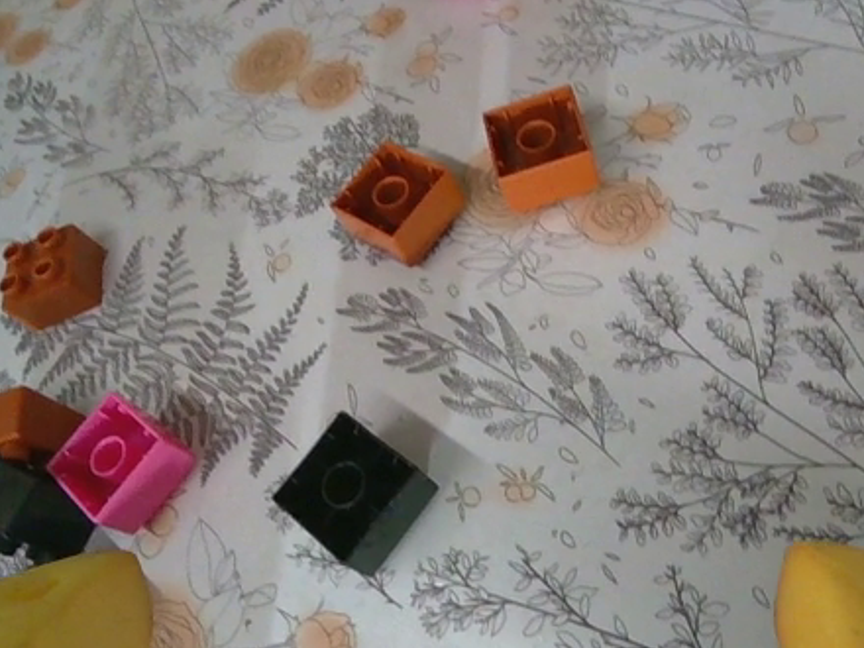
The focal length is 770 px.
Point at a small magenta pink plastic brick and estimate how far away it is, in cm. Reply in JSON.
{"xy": [122, 466], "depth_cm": 23.9}
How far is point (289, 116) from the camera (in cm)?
33.1
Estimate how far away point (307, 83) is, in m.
0.339
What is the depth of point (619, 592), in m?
0.199
